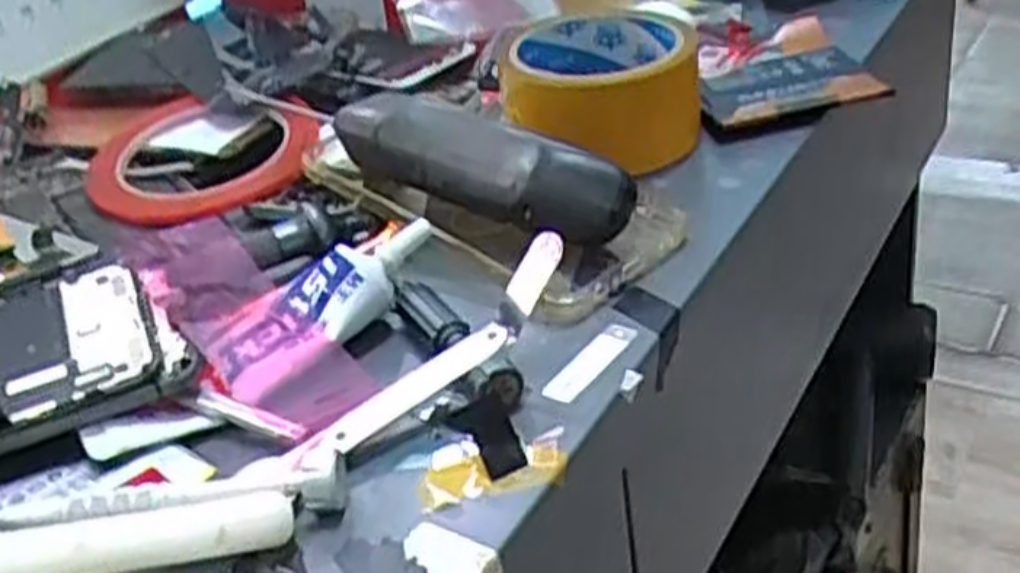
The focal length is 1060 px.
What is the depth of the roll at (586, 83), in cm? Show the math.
Endpoints: (500, 92), (700, 93)
True size ≈ 9.8 cm
Apparent size = sqrt((700 - 500)^2 + (93 - 92)^2) = 200 px
Distance from the camera = focal length * true size / apparent size = 1060 * 9.8 / 200 = 51.9 cm
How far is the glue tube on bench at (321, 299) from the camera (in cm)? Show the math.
Endpoints: (218, 372), (432, 227)
True size ≈ 9.6 cm
Apparent size = sqrt((432 - 218)^2 + (372 - 227)^2) = 258 px
Distance from the camera = focal length * true size / apparent size = 1060 * 9.6 / 258 = 39.4 cm
